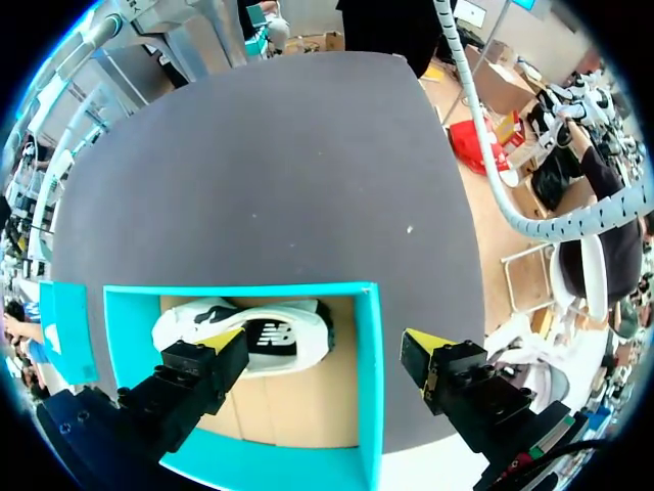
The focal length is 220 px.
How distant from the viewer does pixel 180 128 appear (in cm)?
39.7

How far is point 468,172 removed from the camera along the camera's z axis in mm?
1184

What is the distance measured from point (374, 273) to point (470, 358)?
0.260 m

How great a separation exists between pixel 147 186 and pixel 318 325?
0.498 metres

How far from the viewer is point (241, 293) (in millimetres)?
181

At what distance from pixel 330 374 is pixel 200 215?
35.1 cm

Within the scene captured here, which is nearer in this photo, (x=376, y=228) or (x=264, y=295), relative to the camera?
(x=264, y=295)

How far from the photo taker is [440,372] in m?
0.063

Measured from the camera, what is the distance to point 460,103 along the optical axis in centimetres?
127.5

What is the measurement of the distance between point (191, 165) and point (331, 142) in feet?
0.972

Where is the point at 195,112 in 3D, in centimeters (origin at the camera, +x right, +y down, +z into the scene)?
(-34.0, -36.3, 40.5)

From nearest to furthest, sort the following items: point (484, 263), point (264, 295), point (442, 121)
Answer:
point (264, 295), point (484, 263), point (442, 121)

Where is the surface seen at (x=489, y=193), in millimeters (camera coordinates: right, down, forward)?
(1145, -394, 1147)

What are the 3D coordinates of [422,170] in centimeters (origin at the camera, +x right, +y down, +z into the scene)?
(17.9, -14.7, 35.0)

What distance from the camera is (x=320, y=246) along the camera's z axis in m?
0.330

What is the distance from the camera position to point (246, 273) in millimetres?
325

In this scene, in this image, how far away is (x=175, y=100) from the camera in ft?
1.402

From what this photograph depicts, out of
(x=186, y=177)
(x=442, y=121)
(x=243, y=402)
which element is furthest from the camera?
(x=442, y=121)

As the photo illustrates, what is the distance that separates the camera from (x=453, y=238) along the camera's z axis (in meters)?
0.326

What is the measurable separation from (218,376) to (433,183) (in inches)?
15.93

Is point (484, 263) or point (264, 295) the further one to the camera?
point (484, 263)

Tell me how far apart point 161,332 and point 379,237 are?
1.224 feet

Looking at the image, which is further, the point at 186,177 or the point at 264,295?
the point at 186,177
